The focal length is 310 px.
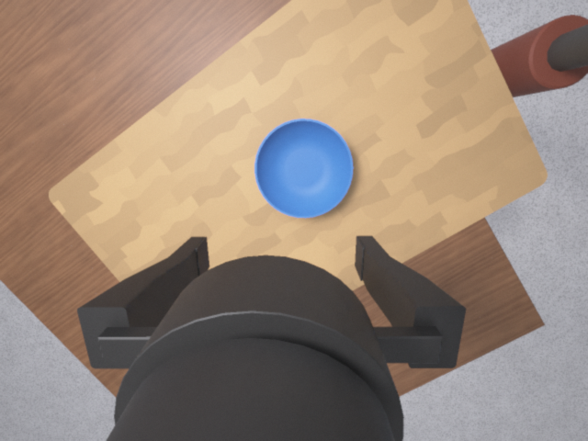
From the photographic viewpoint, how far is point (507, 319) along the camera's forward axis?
0.543 metres

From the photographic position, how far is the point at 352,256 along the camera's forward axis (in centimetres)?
52.3

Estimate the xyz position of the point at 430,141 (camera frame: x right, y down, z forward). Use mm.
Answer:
(207, -119, 469)

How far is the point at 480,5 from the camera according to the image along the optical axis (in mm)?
1223

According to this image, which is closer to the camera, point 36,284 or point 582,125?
point 36,284

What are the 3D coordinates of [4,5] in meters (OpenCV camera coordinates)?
(-0.418, -0.310, 0.446)

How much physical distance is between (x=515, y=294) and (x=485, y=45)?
400mm

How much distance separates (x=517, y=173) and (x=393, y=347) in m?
0.503

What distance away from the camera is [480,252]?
0.513 meters

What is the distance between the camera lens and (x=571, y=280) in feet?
4.945

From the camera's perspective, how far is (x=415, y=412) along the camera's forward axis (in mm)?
1753

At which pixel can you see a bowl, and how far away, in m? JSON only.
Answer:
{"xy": [303, 168], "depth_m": 0.483}

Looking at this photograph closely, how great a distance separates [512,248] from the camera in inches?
58.16

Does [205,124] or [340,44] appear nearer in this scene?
[340,44]

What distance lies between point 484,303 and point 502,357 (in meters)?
1.462

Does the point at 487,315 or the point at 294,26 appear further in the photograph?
the point at 487,315

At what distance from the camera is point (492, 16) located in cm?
123.2

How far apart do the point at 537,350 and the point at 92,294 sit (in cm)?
202.3
